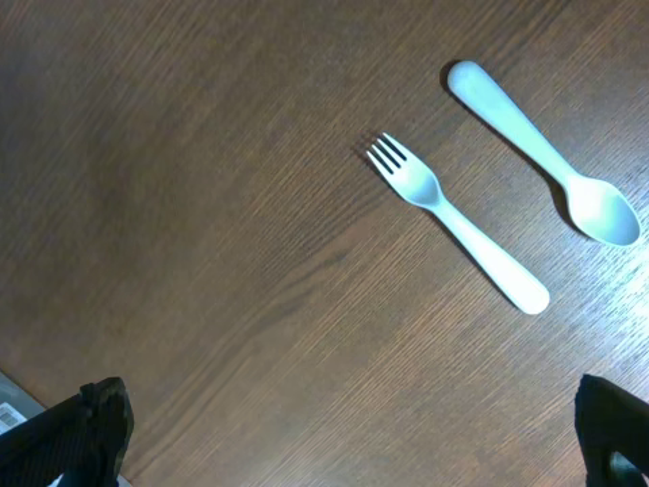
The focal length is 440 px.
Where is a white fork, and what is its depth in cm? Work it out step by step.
Pixel: (404, 171)
Opposite edges: (375, 142), (543, 310)
Apparent size = √((543 − 375)² + (310 − 142)²) = 238 px
Physical size ≈ 16.0 cm
Distance from the camera = focal length × physical size ÷ apparent size = 440 × 16.0 ÷ 238 = 29.6 cm
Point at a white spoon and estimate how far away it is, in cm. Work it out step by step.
Pixel: (603, 214)
Opposite edges: (454, 65), (631, 242)
Apparent size = √((631 − 454)² + (242 − 65)²) = 250 px
Physical size ≈ 16.0 cm
Distance from the camera = focal length × physical size ÷ apparent size = 440 × 16.0 ÷ 250 = 28.2 cm
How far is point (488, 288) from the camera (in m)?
0.30
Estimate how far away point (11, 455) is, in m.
0.06
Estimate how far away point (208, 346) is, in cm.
32.8
